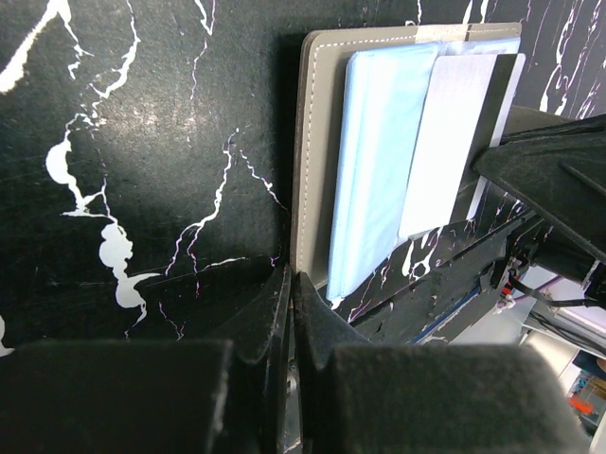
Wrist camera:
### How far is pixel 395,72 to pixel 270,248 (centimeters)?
Approx. 7.4 cm

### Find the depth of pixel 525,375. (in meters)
Approx. 0.032 m

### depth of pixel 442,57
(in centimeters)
Approx. 14.0 cm

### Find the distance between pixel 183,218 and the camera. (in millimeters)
Approx. 108 mm

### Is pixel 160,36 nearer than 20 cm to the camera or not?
Yes

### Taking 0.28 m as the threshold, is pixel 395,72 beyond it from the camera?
No

